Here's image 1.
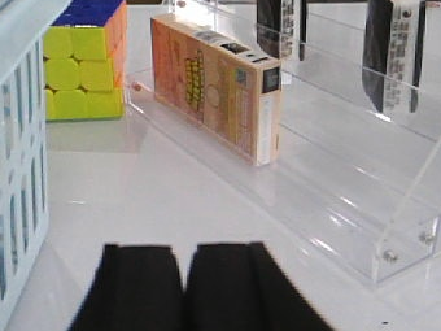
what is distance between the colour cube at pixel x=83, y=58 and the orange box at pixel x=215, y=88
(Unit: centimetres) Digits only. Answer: 12.2
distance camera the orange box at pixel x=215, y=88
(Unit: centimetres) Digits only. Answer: 50.2
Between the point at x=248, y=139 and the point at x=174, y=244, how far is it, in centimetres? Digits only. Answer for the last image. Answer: 11.2
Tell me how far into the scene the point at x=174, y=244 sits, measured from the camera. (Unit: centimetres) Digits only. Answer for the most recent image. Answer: 41.7
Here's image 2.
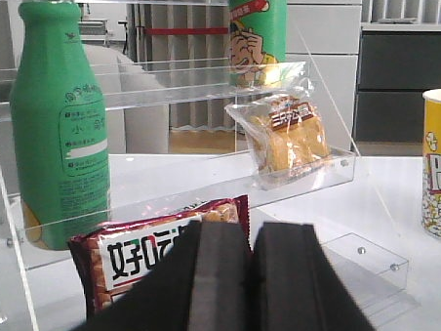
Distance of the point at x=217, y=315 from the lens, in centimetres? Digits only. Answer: 8.2
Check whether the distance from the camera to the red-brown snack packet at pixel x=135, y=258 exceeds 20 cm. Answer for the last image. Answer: yes
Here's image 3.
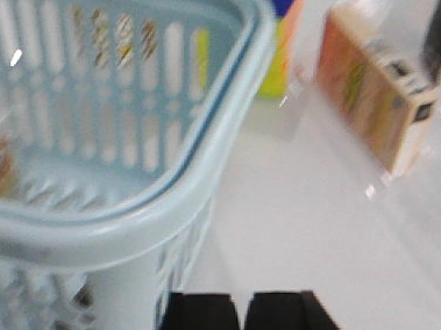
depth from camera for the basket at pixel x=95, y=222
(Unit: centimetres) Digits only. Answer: 22.8
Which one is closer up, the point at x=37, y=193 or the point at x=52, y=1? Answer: point at x=52, y=1
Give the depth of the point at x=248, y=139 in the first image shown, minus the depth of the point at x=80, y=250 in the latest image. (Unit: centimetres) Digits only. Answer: 26.0
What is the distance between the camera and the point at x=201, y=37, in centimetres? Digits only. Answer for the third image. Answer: 40.9
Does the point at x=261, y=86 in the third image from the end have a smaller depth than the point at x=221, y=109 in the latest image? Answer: no
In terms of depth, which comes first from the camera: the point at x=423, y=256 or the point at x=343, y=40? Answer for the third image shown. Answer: point at x=423, y=256
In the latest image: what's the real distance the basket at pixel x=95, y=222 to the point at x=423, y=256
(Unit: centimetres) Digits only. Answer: 31.0
